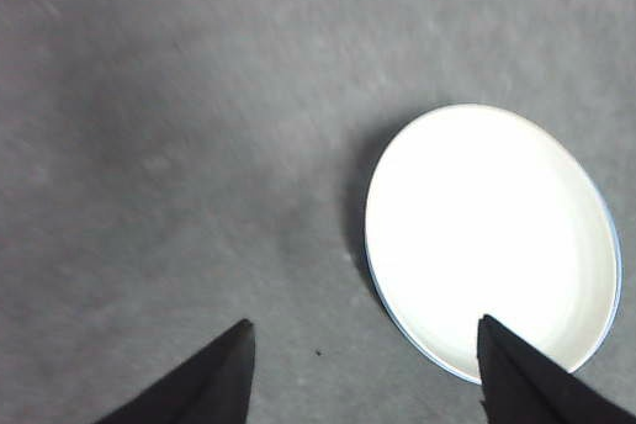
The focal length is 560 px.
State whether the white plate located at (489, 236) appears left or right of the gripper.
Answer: Right
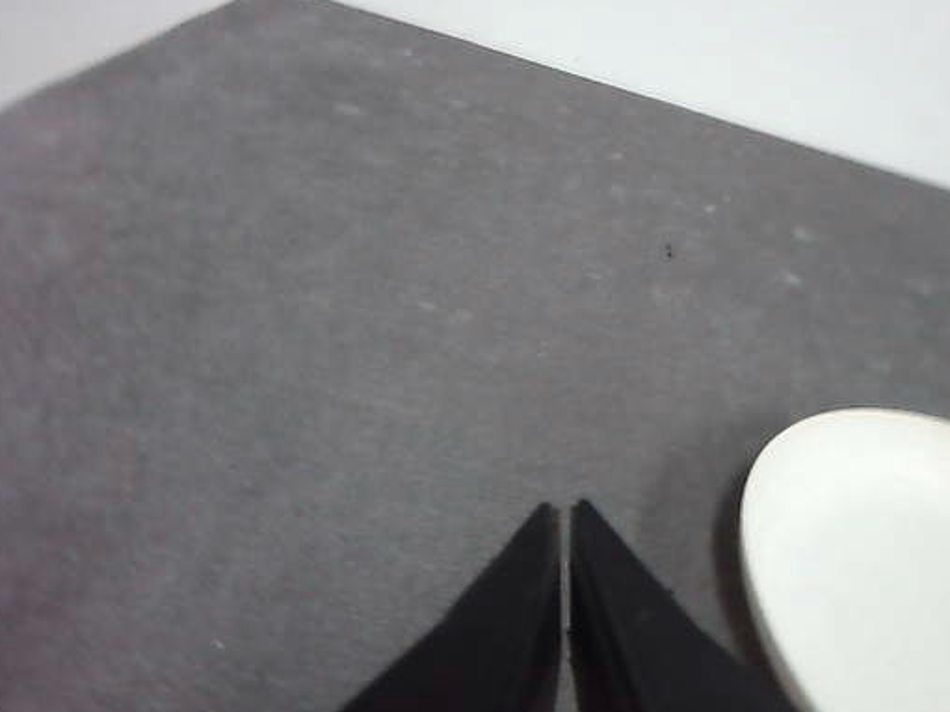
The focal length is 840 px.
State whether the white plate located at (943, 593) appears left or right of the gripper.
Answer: Right
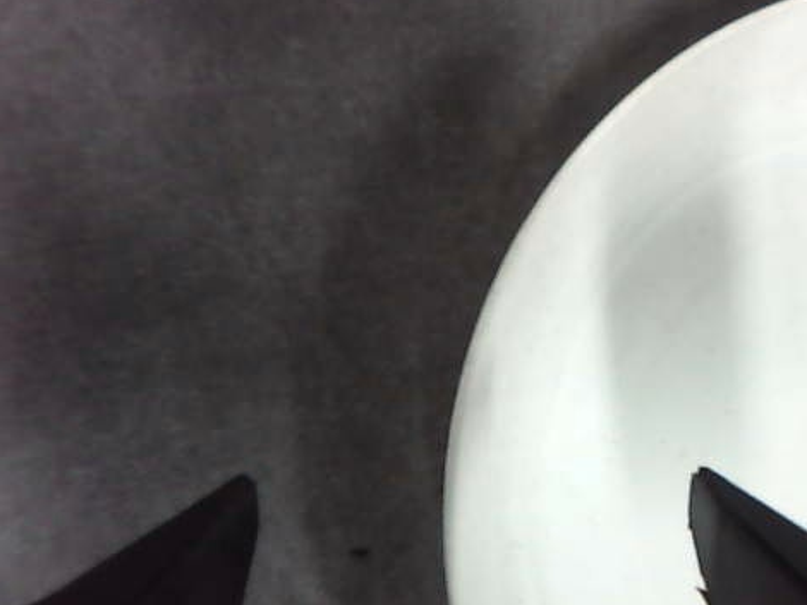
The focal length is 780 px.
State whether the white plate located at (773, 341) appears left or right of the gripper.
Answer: Right
